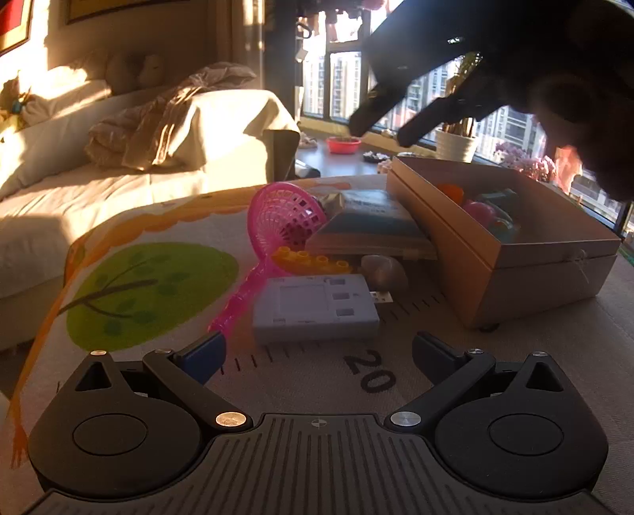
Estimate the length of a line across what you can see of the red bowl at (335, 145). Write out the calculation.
Real size: about 30.1 cm
Edges: (327, 144), (358, 146)
Size in pixels = sqrt((358 - 327)^2 + (146 - 144)^2) = 31 px
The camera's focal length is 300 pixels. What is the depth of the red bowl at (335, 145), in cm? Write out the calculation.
Distance = focal length * real size / size in pixels = 300 * 30.1 / 31 = 291.3 cm
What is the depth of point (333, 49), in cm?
282.9
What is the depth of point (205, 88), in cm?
75.9
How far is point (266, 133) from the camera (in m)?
0.82
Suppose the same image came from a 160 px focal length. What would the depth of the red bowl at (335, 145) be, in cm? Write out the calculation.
Distance = focal length * real size / size in pixels = 160 * 30.1 / 31 = 155.4 cm
